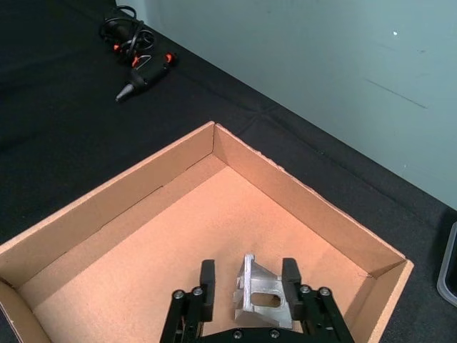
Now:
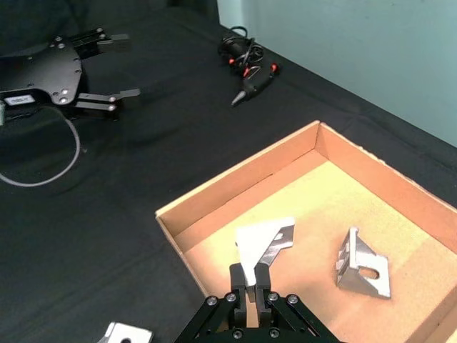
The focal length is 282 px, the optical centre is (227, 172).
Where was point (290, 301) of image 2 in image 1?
on the gripper
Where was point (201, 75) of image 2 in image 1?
[80, 62]
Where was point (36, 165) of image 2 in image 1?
out of view
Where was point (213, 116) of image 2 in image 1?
[92, 114]
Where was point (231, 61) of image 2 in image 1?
[116, 47]
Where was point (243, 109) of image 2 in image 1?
[132, 106]
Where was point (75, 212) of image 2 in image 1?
out of view
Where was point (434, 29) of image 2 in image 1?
[327, 30]
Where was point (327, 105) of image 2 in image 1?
[228, 102]
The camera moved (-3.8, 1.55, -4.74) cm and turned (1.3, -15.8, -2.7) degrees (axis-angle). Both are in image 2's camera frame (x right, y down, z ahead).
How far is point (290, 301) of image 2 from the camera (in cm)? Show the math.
Same point in image 1: it moves with the camera, so can't triangulate
Depth ≈ 13.2 cm
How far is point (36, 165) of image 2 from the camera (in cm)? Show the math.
Same point in image 1: out of view, so can't triangulate
Depth ≈ 35.1 cm
